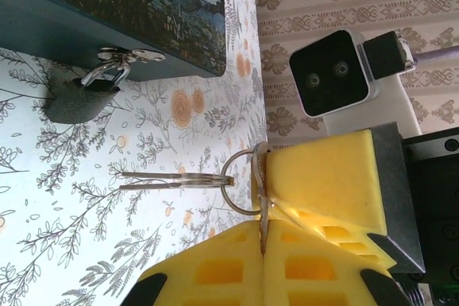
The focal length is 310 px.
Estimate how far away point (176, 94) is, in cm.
31.3
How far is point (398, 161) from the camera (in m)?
0.12
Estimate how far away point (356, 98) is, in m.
0.17
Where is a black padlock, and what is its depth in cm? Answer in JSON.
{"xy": [85, 96], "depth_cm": 16.9}
